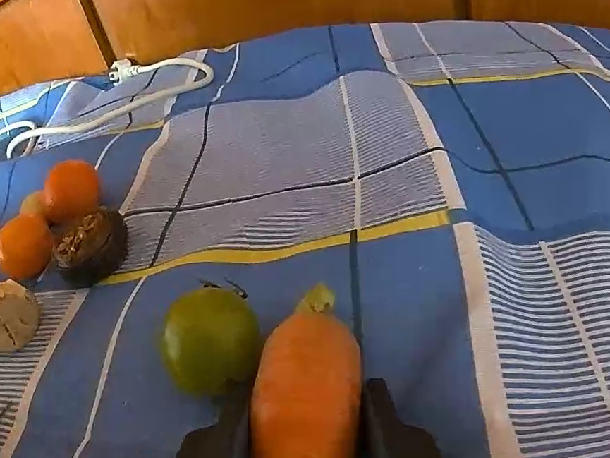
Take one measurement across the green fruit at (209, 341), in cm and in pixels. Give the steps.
Actual size ≈ 3.0 cm
Edges: (162, 353), (258, 329)
Apparent size = √((258 - 162)² + (353 - 329)²) = 99 px
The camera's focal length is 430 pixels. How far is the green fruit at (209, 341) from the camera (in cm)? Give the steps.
Distance from the camera = focal length × actual size / apparent size = 430 × 3.0 / 99 = 13.0 cm
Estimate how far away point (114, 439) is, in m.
0.126
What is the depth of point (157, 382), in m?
0.140
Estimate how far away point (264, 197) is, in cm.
20.2
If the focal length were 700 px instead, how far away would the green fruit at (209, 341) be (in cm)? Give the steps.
Distance from the camera = focal length × actual size / apparent size = 700 × 3.0 / 99 = 21.2 cm
